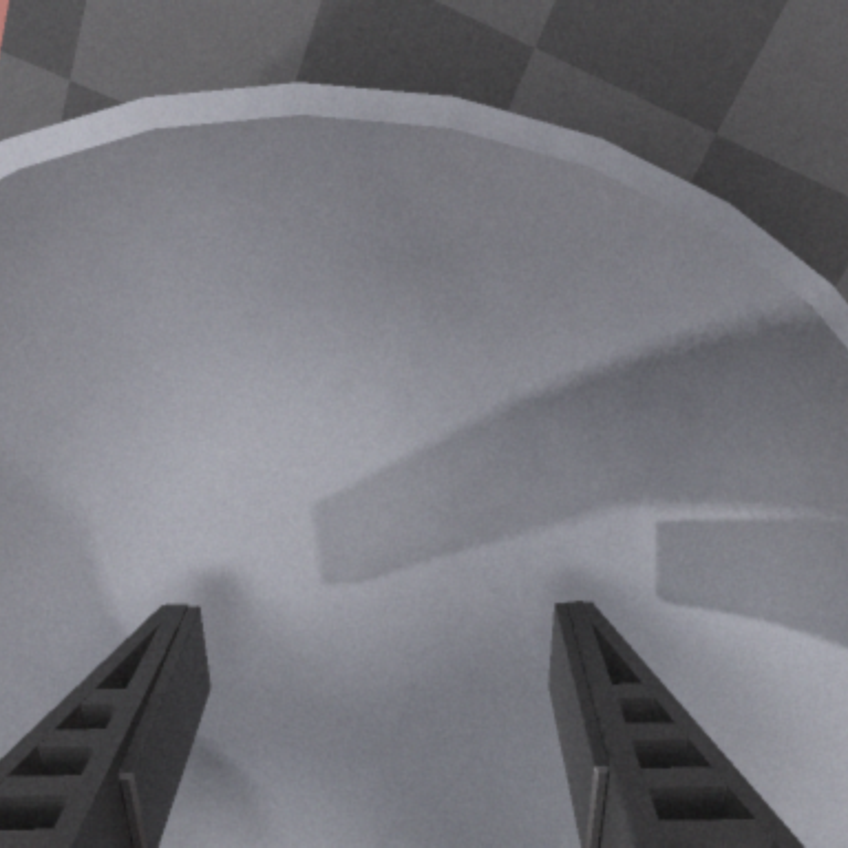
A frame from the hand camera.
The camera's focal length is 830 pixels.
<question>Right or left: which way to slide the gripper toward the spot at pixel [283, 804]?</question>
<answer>left</answer>
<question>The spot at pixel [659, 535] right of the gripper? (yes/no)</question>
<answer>yes</answer>
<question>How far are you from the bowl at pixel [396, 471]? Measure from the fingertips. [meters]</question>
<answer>about 0.028 m</answer>
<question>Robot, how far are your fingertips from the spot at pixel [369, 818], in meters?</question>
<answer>about 0.059 m</answer>
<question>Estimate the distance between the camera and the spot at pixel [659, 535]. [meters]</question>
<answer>about 0.140 m</answer>
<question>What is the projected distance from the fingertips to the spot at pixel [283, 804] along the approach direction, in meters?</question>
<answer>about 0.016 m</answer>
